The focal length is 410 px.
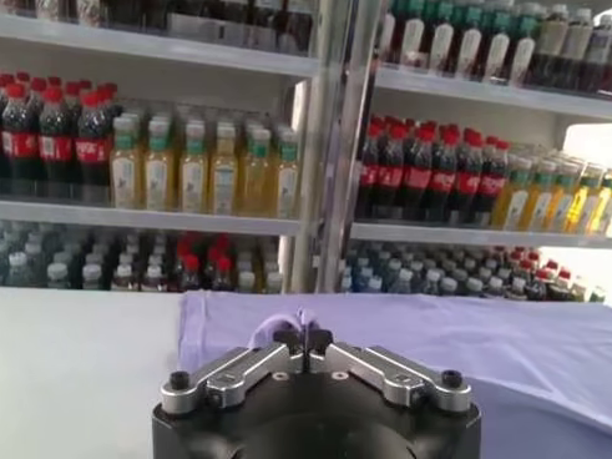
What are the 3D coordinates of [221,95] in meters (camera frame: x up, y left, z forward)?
(0.387, 0.248, 1.182)

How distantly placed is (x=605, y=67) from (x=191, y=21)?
3.396 ft

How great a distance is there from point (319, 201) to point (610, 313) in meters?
0.536

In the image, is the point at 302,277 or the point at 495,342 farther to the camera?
the point at 302,277

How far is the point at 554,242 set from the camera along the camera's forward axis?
115.8cm

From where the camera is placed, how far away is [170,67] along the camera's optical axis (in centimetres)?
112.3

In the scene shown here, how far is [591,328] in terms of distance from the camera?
0.487 metres

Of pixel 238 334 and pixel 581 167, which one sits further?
pixel 581 167

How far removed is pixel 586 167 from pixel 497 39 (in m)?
0.449

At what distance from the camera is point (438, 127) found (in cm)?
121.5

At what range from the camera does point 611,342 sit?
461mm

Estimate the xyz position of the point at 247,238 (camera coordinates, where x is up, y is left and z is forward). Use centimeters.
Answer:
(-2.8, 17.4, 119.6)

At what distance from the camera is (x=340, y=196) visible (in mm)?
863

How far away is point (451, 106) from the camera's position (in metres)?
1.367

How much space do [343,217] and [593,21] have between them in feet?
2.698

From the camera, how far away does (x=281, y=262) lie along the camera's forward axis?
1174mm

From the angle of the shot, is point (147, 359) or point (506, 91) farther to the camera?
point (506, 91)

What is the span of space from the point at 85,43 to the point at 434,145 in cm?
81.6

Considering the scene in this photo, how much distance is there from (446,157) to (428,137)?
0.068 m

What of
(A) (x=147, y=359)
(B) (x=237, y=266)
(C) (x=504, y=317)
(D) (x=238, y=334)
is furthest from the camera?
(B) (x=237, y=266)

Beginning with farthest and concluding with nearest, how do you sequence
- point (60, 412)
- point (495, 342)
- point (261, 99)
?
1. point (261, 99)
2. point (495, 342)
3. point (60, 412)

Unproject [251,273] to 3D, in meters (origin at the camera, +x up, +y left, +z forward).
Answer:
(-0.108, 0.136, 1.001)

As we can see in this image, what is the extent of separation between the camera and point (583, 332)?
47.4cm
